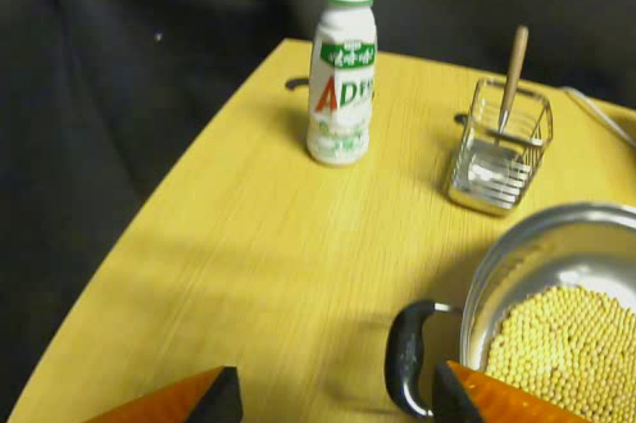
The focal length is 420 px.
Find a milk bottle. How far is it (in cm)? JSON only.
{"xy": [340, 73], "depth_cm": 33.5}
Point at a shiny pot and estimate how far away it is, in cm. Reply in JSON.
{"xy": [608, 322], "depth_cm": 28.1}
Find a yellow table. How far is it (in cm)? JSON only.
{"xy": [236, 257], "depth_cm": 32.2}
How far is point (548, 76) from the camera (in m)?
0.691
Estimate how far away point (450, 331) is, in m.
0.287
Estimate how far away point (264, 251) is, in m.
0.329
